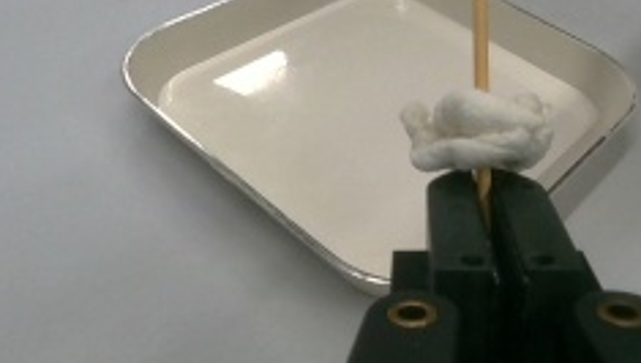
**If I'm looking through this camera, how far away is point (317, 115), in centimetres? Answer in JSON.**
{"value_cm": 22.4}

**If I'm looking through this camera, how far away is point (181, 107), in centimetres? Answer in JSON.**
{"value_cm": 22.7}

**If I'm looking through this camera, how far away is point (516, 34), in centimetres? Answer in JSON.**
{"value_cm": 25.0}

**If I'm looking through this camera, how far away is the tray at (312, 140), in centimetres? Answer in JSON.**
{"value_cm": 21.5}

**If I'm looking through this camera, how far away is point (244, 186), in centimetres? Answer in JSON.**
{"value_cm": 17.7}

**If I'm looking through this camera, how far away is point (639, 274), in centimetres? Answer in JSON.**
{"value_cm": 17.6}

